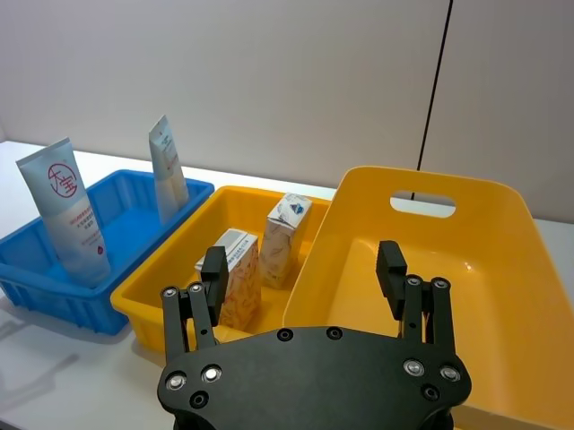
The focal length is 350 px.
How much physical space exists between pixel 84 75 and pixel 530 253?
763 millimetres

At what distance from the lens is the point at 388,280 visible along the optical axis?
0.16m

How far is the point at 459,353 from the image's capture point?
35.9 cm

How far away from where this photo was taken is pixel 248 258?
342mm

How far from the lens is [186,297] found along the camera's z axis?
0.501ft

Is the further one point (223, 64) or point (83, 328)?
point (223, 64)

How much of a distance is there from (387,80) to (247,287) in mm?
353

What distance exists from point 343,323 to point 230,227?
23.3 cm

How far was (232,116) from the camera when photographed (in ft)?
2.06

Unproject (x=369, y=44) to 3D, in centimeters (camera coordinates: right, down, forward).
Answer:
(11.2, -23.5, 48.4)

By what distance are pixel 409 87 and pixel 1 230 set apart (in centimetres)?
65.2

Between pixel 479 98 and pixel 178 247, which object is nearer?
pixel 178 247

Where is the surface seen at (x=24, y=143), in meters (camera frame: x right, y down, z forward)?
(-0.619, -0.165, 0.817)

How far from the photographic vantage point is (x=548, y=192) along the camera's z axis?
51.2 centimetres

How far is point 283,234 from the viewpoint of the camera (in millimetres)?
382

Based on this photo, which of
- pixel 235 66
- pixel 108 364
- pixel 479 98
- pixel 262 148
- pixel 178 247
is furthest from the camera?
pixel 262 148

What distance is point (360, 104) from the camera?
21.07 inches

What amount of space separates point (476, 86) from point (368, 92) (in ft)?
0.47

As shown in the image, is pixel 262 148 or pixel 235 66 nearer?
pixel 235 66

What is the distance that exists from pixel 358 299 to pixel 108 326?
0.919 feet

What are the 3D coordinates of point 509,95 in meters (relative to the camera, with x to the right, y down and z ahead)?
(0.284, -0.152, 0.447)

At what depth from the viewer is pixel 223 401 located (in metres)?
0.10

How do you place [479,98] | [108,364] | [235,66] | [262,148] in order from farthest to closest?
[262,148]
[235,66]
[479,98]
[108,364]
